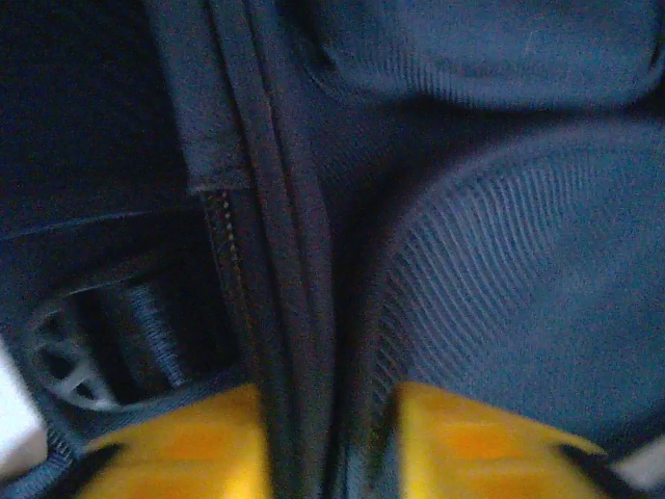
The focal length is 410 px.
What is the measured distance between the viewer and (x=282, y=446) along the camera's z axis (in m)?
0.082

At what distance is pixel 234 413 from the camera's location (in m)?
0.074

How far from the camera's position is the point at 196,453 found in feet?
0.208

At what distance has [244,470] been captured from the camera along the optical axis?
59 millimetres

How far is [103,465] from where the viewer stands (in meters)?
0.059

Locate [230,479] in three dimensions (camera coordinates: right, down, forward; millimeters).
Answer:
(-14, 31, 56)

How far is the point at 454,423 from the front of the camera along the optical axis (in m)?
0.071

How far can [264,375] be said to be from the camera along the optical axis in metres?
0.083

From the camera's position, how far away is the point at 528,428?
69 millimetres

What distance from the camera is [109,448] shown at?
63mm
